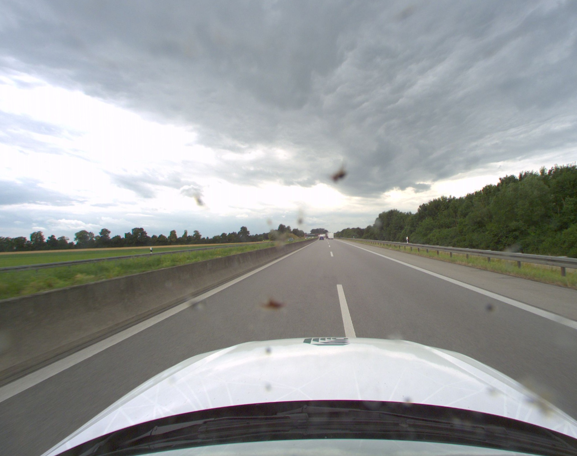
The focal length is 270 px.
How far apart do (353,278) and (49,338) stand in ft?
25.0

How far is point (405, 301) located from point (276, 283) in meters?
4.45

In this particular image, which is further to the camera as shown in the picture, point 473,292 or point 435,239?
point 435,239

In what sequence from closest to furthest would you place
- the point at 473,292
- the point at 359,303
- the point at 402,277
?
the point at 359,303, the point at 473,292, the point at 402,277

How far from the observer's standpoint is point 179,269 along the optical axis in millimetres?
7547

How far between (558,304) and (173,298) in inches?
334

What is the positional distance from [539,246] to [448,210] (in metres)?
39.4

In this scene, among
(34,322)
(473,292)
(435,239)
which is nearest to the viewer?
(34,322)

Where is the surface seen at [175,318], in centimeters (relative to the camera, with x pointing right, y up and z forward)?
(-213, -172, 556)

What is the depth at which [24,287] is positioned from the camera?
444 centimetres

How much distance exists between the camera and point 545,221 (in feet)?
108

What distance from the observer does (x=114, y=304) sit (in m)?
5.25

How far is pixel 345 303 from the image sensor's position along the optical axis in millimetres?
5909

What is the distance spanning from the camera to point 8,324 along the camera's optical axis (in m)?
3.71

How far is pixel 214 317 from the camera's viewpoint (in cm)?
543

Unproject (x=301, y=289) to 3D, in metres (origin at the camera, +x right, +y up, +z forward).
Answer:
(0.41, -1.74, 7.80)

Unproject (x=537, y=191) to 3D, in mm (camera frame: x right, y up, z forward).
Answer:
(32606, 4746, 32101)

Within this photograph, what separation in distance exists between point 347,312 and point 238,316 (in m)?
2.09

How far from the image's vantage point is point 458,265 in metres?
12.2

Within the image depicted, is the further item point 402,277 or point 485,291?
point 402,277

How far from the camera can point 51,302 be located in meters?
4.25

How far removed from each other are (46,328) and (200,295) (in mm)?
3589

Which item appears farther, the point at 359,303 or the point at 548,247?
the point at 548,247
